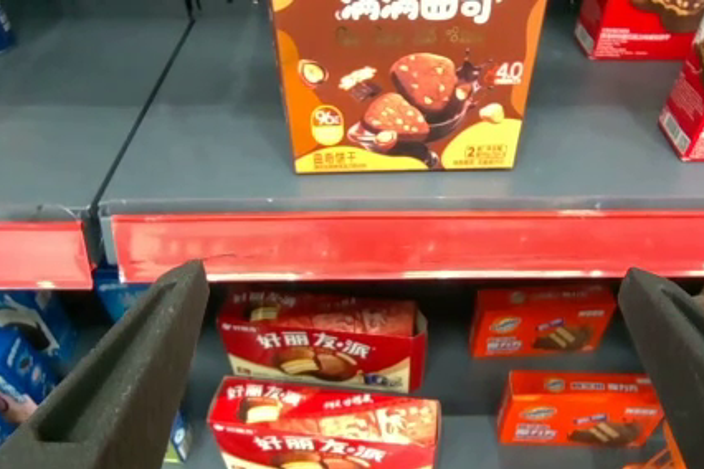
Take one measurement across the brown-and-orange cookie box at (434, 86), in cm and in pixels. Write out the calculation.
Actual span ≈ 12.8 cm
Opposite edges: (283, 86), (528, 86)
Span in pixels = 528 - 283 = 245 px
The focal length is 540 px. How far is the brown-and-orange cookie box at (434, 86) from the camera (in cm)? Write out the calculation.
Distance from the camera = focal length · actual span / span in pixels = 540 · 12.8 / 245 = 28.2 cm
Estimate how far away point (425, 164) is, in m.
0.312
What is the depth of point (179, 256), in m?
0.298
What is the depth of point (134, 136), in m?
0.346
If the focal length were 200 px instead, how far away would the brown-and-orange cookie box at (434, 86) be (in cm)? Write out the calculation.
Distance from the camera = focal length · actual span / span in pixels = 200 · 12.8 / 245 = 10.4 cm
